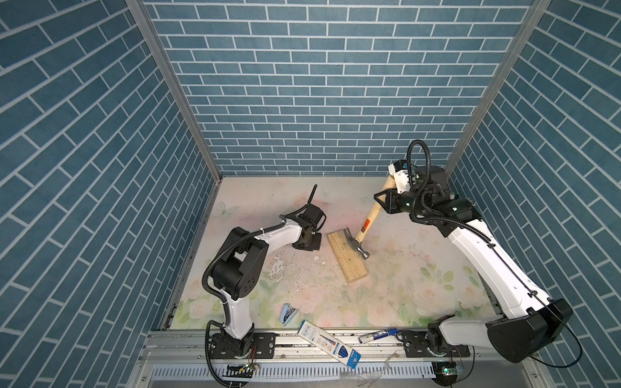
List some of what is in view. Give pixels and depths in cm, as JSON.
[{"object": "wooden plank with nails", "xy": [351, 262], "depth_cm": 89.8}]
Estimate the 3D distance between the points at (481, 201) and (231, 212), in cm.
109.1
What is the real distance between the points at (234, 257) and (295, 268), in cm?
40.6
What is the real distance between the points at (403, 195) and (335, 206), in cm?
51.4
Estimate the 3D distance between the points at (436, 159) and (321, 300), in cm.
87.7
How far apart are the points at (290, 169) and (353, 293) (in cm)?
68.5
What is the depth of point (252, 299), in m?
0.848
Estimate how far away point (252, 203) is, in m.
1.123
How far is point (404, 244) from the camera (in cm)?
99.3
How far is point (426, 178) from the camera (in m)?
0.545
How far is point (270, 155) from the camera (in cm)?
117.1
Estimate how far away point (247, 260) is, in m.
0.501
